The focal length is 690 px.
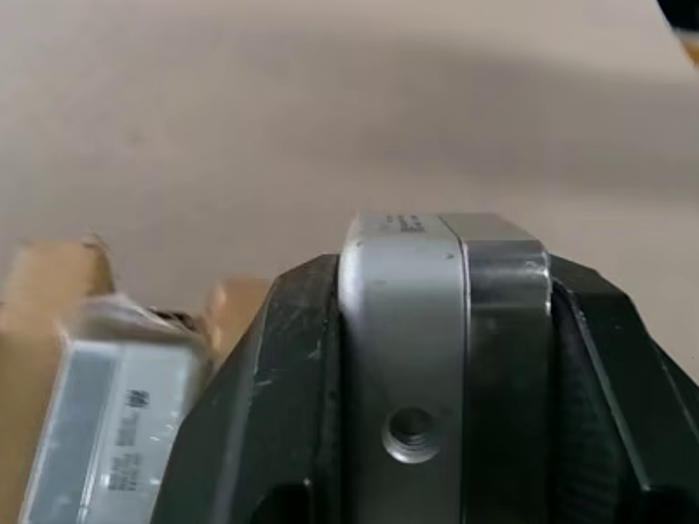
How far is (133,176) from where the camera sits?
212mm

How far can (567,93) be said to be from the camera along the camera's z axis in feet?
0.894

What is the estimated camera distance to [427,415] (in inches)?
2.95

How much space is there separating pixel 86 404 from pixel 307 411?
0.075 m

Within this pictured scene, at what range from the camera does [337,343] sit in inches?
2.86

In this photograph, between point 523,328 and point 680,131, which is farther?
point 680,131

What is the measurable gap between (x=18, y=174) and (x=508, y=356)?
0.177 meters

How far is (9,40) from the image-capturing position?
0.765ft

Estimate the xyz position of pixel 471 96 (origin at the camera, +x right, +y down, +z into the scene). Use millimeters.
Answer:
(47, -63, 260)

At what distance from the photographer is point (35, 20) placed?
0.240 metres

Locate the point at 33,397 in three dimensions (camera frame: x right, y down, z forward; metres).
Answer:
(-0.057, 0.025, 0.127)

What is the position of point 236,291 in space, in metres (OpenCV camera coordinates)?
(-0.025, 0.007, 0.152)

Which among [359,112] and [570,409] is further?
[359,112]

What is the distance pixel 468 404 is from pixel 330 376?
1.7 cm

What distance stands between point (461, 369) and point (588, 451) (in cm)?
1.5

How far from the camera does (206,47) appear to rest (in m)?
0.248

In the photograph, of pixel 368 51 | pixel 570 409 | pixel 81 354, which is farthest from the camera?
pixel 368 51

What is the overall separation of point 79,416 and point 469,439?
2.99 inches

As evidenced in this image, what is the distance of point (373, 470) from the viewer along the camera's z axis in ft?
0.248

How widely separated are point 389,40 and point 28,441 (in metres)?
0.203

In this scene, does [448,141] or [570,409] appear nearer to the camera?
[570,409]

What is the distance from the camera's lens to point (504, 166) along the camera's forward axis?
243 millimetres

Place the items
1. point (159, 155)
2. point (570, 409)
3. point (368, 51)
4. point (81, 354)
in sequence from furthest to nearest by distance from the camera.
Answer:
point (368, 51) > point (159, 155) > point (81, 354) > point (570, 409)
